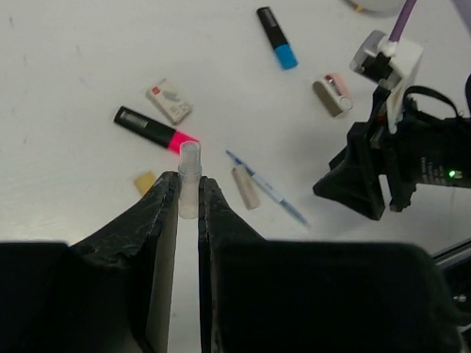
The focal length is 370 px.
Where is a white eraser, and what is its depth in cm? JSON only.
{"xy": [167, 98], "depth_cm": 46.1}
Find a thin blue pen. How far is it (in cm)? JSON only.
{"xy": [263, 184], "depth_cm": 47.2}
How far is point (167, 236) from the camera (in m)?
0.112
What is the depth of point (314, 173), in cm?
50.4
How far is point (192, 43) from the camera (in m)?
0.518
